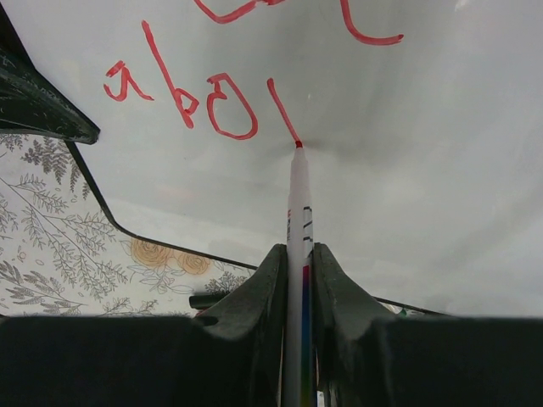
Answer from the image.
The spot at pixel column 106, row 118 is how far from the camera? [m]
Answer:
0.198 meters.
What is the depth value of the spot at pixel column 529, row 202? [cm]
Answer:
I'd say 16.8 centimeters.
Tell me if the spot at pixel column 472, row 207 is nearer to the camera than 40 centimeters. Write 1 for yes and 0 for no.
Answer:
1
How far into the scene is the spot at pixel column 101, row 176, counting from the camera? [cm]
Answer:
Close to 25.0 centimeters.
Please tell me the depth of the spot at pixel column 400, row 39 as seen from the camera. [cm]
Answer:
Its depth is about 12.2 centimeters.
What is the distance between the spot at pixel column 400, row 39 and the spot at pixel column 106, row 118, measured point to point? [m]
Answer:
About 0.151 meters apart.
